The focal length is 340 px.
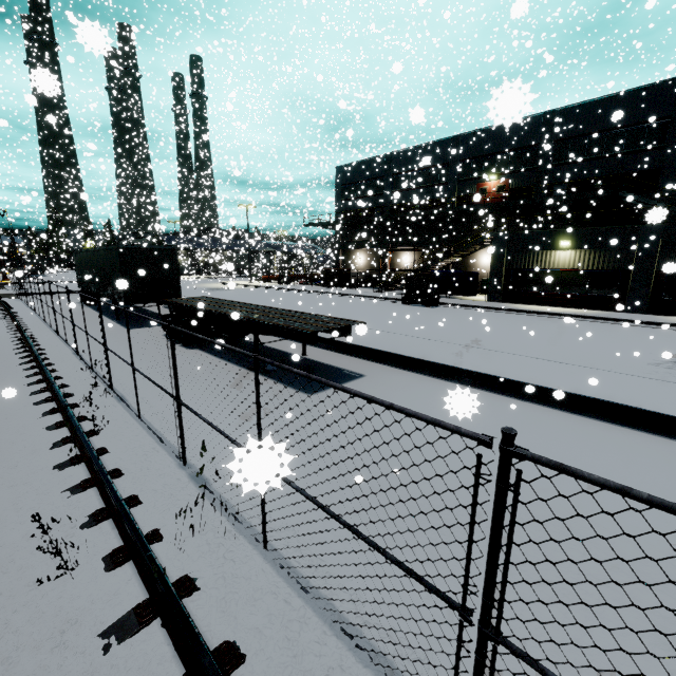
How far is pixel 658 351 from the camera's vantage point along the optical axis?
12141 millimetres

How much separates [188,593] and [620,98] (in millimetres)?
36514

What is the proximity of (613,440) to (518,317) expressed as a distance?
14.6m

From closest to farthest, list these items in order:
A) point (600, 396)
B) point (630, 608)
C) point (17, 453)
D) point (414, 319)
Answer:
1. point (630, 608)
2. point (17, 453)
3. point (600, 396)
4. point (414, 319)

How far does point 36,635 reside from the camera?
2.61 metres

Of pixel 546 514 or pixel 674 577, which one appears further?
pixel 546 514

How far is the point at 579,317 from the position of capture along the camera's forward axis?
18.9 metres

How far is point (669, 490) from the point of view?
195 inches

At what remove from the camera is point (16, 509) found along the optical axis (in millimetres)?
3918

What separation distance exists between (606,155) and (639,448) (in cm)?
2720

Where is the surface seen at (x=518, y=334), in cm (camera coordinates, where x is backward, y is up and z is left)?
(-1489, 16, -793)

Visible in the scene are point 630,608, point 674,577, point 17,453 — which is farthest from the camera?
point 17,453

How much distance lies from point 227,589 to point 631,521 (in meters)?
4.97

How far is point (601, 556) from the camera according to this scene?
3785 mm

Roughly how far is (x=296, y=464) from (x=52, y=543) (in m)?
2.81

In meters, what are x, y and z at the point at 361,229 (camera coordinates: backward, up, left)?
(-42.88, 13.73, -3.01)

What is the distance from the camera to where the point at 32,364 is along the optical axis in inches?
366

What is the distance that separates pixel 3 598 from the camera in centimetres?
288

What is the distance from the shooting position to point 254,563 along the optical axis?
321 centimetres

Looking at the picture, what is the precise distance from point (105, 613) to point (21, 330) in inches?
576

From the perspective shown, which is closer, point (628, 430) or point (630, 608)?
point (630, 608)

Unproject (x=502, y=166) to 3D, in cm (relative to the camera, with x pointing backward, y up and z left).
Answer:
(-3078, 1563, -1496)

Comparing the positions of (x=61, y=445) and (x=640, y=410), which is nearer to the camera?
(x=61, y=445)
